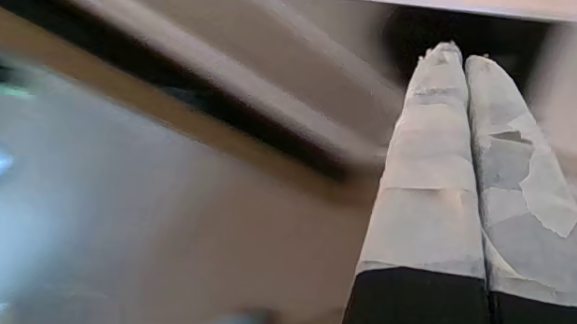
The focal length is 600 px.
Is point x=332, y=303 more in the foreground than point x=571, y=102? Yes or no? No.
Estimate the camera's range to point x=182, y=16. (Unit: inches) 34.4
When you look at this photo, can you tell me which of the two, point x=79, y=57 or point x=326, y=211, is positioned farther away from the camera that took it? point x=326, y=211
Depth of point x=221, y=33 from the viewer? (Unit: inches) 36.0
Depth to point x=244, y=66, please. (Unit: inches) 37.7
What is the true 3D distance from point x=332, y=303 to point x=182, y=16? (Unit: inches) 26.5
